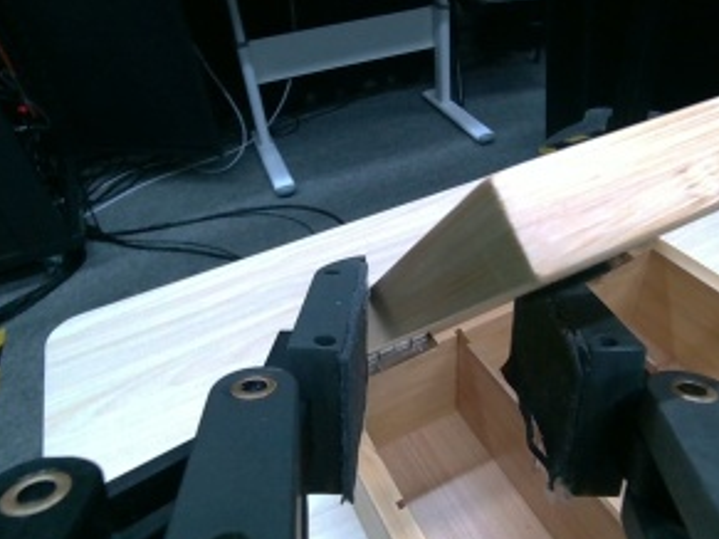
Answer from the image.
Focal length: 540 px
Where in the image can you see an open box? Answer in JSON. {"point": [455, 473]}
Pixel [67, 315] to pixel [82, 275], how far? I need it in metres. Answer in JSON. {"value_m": 0.17}
